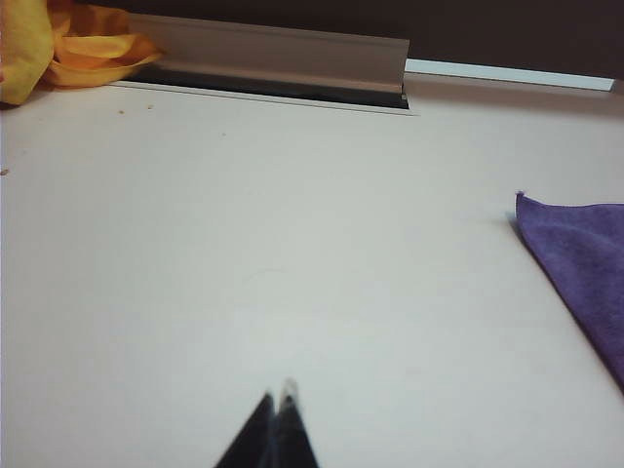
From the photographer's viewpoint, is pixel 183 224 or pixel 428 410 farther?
pixel 183 224

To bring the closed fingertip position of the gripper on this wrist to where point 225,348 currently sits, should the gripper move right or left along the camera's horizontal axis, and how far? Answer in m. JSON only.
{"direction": "left", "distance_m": 0.043}

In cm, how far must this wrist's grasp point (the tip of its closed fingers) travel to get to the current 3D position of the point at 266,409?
13.1

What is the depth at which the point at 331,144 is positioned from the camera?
0.45 meters

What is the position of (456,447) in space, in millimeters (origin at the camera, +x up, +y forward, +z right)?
(-99, 208, 64)

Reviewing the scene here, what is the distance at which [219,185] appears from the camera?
14.63 inches

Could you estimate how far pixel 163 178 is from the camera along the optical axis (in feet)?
1.23

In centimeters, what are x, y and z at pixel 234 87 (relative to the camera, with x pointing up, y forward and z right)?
(18.4, 55.0, -10.6)

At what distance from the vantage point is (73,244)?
301mm

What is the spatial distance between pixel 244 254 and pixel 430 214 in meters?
0.15

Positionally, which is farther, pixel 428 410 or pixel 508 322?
pixel 508 322

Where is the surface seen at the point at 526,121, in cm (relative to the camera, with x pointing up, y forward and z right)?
(13.4, 52.5, 24.2)

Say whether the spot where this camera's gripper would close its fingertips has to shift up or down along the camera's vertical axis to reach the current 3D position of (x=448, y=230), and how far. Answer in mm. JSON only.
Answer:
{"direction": "up", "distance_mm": 41}

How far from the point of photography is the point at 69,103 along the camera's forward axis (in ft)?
1.57

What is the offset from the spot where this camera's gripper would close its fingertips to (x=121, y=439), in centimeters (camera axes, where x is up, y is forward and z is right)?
(-5.4, 10.5, -8.0)

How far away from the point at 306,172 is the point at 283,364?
205mm

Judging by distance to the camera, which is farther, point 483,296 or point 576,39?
point 576,39

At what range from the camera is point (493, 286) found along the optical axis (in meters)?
0.30

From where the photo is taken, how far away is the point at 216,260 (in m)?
0.30

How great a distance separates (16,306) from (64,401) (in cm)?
7.8

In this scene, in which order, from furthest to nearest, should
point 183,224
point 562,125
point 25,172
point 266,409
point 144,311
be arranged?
point 562,125 → point 25,172 → point 183,224 → point 144,311 → point 266,409

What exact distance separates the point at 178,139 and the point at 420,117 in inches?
10.68

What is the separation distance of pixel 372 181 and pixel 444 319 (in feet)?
0.52

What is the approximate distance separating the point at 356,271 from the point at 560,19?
0.49 meters

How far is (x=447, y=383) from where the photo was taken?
235 mm

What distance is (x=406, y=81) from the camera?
1.999ft

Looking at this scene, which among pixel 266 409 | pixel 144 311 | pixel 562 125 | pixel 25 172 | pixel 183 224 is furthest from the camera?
pixel 562 125
